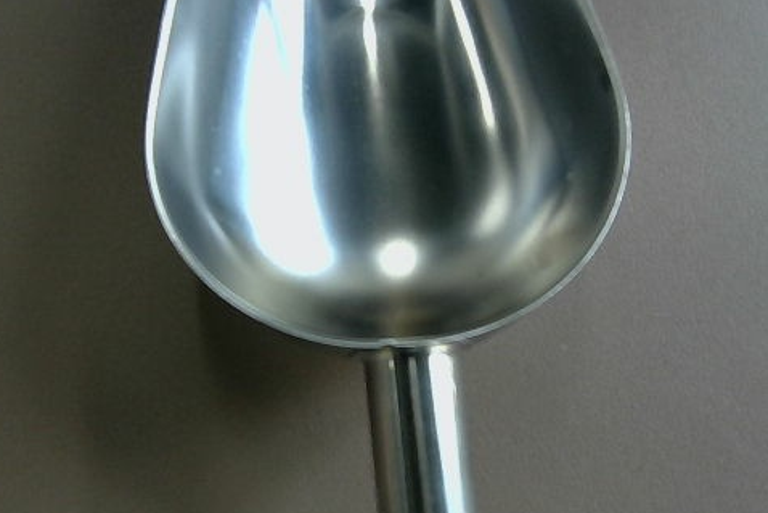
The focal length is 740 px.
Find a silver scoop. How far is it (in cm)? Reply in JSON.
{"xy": [389, 131], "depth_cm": 17.5}
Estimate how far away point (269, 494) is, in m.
0.179
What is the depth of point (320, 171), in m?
0.172
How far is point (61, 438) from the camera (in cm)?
18.1
